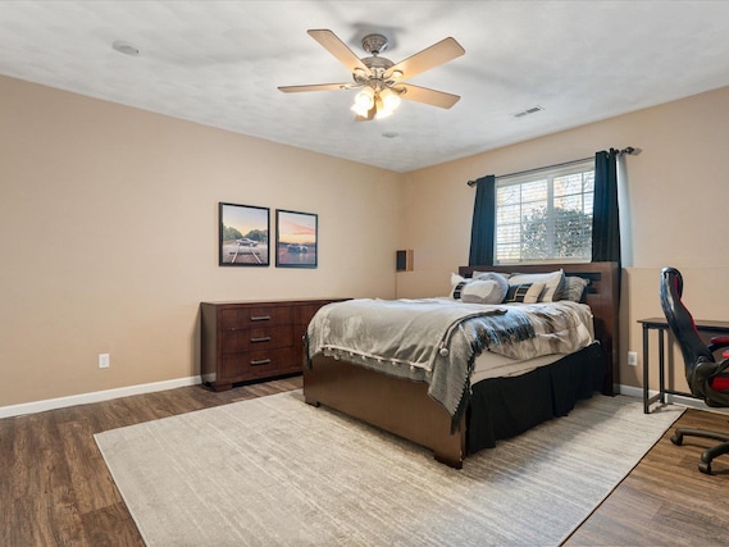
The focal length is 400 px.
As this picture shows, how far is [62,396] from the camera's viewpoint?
3.54m

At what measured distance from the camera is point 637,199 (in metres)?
3.70

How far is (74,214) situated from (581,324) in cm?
447

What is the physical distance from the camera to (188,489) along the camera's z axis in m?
2.11

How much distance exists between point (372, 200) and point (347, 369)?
132 inches

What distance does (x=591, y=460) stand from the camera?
2.33 m

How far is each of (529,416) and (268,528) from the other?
6.02ft

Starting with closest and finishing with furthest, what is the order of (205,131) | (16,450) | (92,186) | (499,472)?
(499,472) < (16,450) < (92,186) < (205,131)

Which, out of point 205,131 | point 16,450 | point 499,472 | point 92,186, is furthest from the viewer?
point 205,131

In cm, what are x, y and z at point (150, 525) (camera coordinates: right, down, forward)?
(-94, 111, 181)

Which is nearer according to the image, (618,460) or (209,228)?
(618,460)

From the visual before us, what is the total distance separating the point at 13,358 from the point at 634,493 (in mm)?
4413

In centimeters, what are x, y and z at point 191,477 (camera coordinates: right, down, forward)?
(-94, 112, 224)

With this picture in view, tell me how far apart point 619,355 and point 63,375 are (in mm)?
5018

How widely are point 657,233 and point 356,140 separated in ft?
10.7

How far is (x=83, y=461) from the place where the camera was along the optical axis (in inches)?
97.4

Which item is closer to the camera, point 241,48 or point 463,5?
point 463,5

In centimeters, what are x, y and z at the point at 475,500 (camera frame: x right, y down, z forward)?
(55, 110, 193)

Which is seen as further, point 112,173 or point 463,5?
point 112,173

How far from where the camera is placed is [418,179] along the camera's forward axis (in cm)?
598

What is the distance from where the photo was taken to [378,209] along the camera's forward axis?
5.94 metres

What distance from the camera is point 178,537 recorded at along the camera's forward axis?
5.67 feet

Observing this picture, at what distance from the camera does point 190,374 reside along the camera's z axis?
167 inches
